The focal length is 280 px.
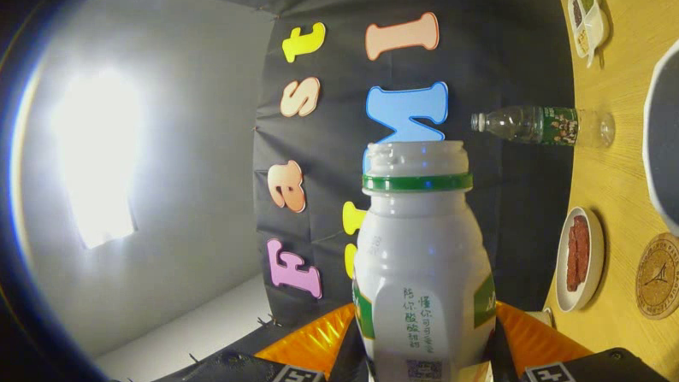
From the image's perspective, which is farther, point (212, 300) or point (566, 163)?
point (212, 300)

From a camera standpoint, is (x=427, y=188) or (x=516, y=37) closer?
(x=427, y=188)

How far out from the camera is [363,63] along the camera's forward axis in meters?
0.856

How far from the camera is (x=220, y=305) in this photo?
1.826m

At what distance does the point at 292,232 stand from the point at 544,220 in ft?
3.252

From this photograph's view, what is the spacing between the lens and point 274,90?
44.86 inches

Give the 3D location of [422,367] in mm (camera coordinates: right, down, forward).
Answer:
(25, 76, 82)

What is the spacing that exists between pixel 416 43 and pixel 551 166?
585 mm

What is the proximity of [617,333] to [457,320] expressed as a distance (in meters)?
0.266

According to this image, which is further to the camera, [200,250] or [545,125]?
[200,250]

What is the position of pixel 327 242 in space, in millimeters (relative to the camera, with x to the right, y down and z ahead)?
(-56, 232, 1116)

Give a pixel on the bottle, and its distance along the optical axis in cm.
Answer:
(421, 283), 7.8 cm

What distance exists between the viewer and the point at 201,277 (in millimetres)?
1775

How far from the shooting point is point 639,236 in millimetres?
150

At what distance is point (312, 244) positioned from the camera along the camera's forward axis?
1.171 meters

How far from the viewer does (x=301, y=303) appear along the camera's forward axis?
4.163 feet

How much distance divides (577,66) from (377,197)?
28.76 inches

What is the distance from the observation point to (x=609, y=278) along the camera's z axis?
20.4 centimetres
